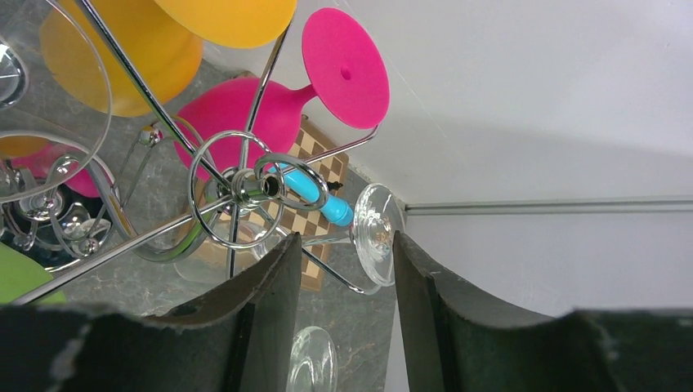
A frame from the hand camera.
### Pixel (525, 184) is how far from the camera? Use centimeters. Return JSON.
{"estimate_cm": 79.7}

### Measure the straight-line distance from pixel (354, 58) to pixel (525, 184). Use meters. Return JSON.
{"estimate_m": 0.695}

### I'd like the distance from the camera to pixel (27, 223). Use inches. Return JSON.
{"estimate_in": 13.3}

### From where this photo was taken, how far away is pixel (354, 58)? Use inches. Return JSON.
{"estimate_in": 8.8}

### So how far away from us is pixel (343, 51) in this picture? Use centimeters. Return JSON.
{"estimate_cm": 21.8}

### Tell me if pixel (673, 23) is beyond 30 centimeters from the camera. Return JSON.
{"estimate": true}

